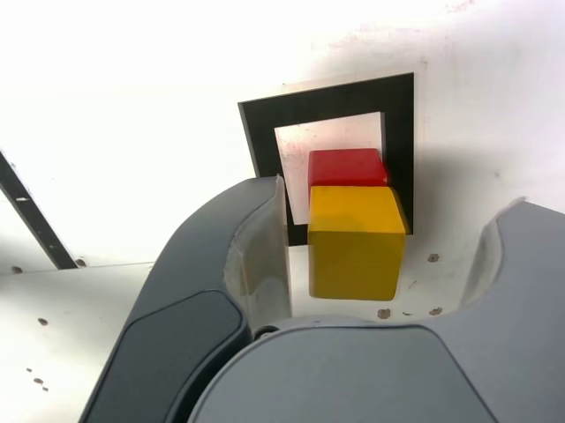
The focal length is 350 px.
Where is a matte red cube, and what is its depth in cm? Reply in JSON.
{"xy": [356, 166], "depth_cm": 18.5}
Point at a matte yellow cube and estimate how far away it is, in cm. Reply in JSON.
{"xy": [354, 219], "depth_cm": 14.2}
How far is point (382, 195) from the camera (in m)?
0.160
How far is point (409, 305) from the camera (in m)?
0.270
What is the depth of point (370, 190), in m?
0.164
